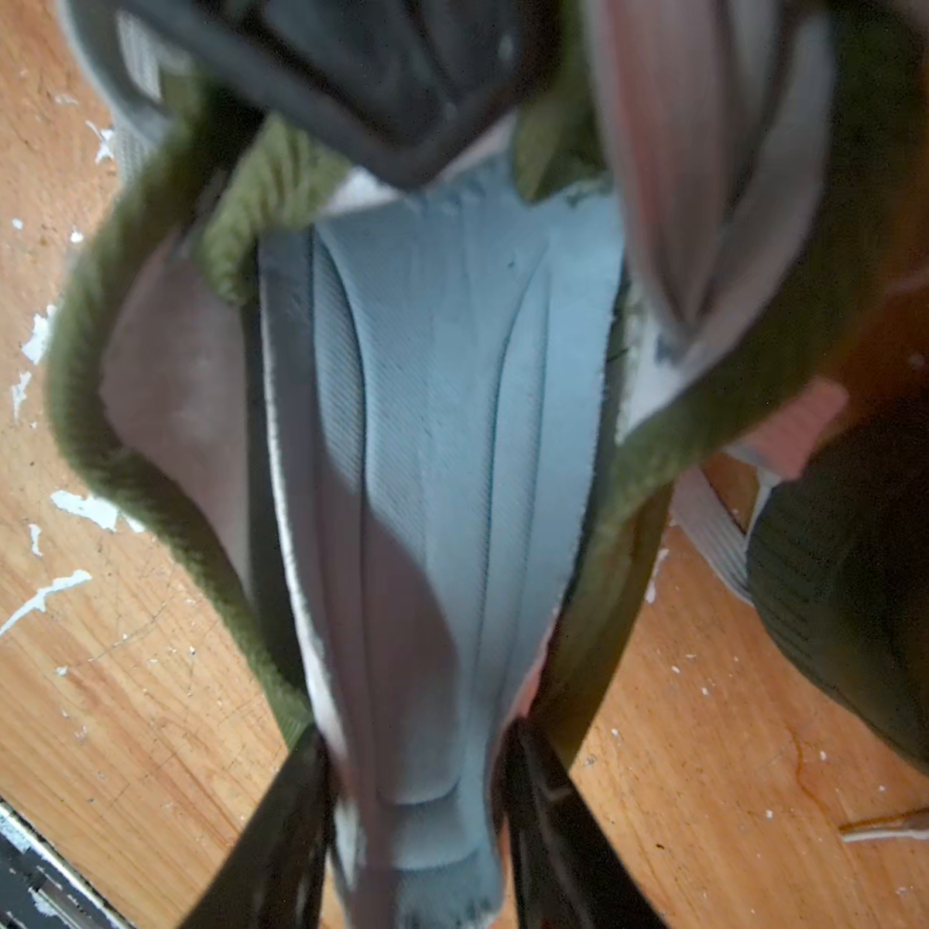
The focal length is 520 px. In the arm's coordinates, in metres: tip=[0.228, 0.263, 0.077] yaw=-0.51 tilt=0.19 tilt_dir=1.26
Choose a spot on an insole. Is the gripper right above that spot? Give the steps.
Insole: pixel (440, 301)
Spot straight below the gripper: (425, 750)
Error right in the picture ≈ 0.001 m
Error up in the picture ≈ 0.074 m
Picture right, in the arm's axes = (cos(yaw), sin(yaw)) = (cos(-0.51), sin(-0.51)) = (0.873, -0.488)
Picture up, in the arm's axes = (-sin(yaw), cos(yaw)) = (0.488, 0.873)
Move = error right × picture right + error up × picture up = 0.001 × (0.873, -0.488) + 0.074 × (0.488, 0.873) = (0.037, 0.064) m
Goal = tip + move = (0.228, 0.263) + (0.037, 0.064) = (0.265, 0.327) m
Distance to move = √(0.037² + 0.064²) = 0.074 m
Lined up (within 0.02 m)? 0.074 ≥ 0.02, so no
